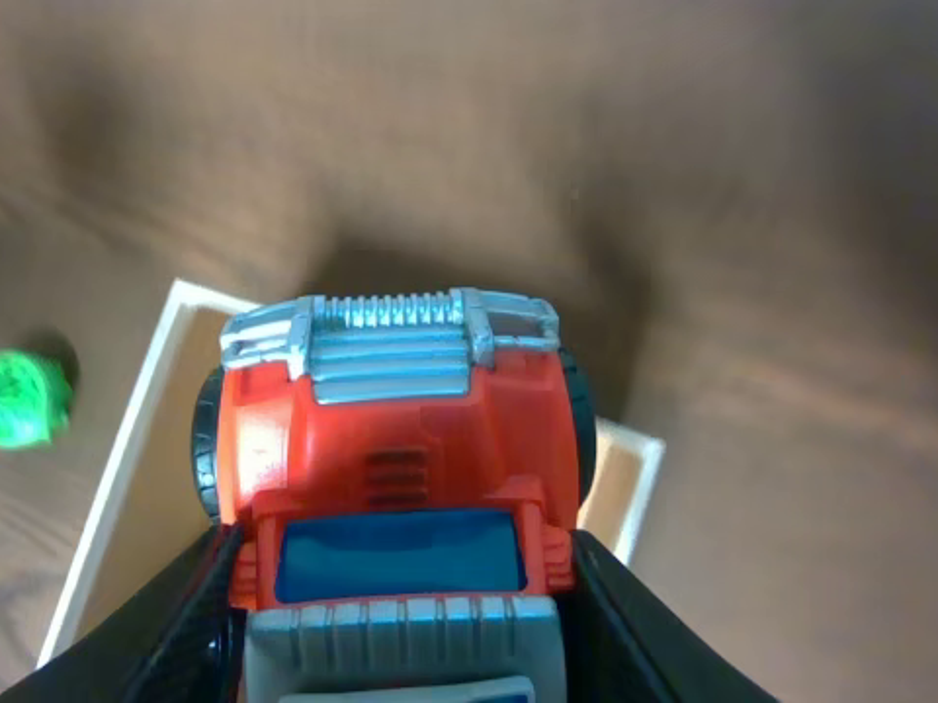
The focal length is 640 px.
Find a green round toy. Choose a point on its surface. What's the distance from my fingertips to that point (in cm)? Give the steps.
Where the fingertips would meet: pixel (393, 581), depth ≈ 9.5 cm
Green round toy: pixel (20, 389), depth ≈ 34.4 cm
Ahead = object depth − fingertip depth = 34.4 − 9.5 = 24.9 cm
Right of the fingertips ≈ -20.4 cm
Down from the fingertips ≈ -1.3 cm
Distance = √(ahead² + right² + down²) = √(24.9² + (-20.4)² + (-1.3)²) = 32.2 cm
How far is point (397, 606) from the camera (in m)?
0.074
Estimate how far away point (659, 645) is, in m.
0.061
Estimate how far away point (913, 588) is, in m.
0.269
